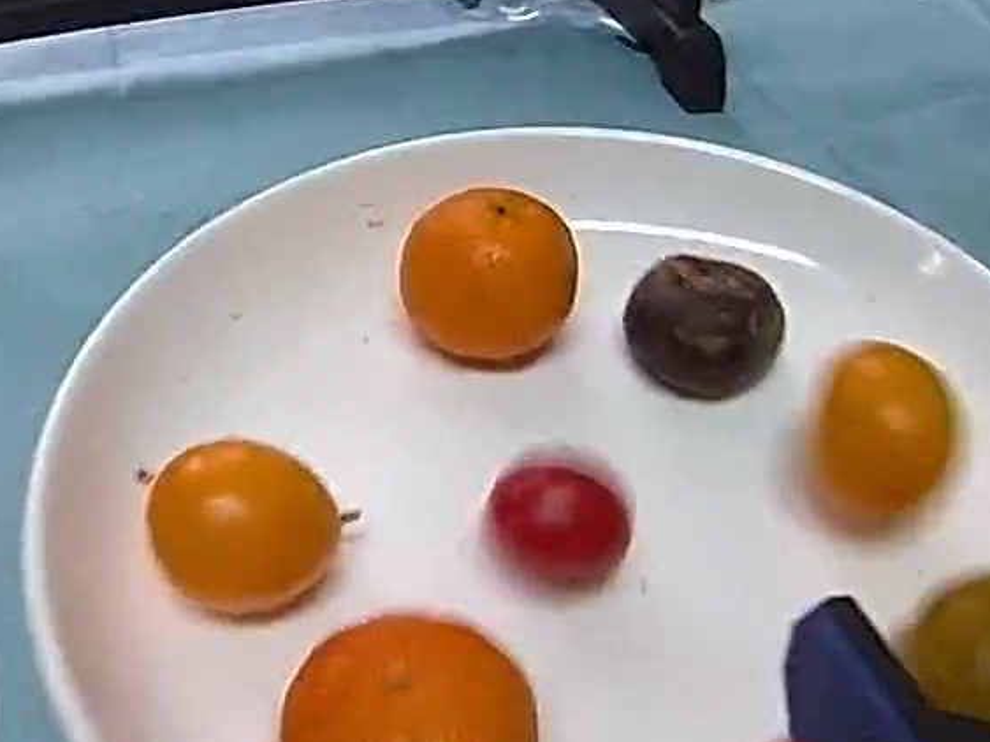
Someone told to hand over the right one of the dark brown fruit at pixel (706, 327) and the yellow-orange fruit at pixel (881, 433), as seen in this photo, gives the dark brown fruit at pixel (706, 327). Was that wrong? yes
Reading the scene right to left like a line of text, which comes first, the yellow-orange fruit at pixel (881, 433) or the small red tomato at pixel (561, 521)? the yellow-orange fruit
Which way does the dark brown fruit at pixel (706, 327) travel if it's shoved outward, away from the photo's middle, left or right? right
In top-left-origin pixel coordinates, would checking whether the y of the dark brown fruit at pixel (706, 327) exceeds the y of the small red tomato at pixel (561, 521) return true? no
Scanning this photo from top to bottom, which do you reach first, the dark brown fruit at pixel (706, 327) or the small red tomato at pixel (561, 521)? the dark brown fruit
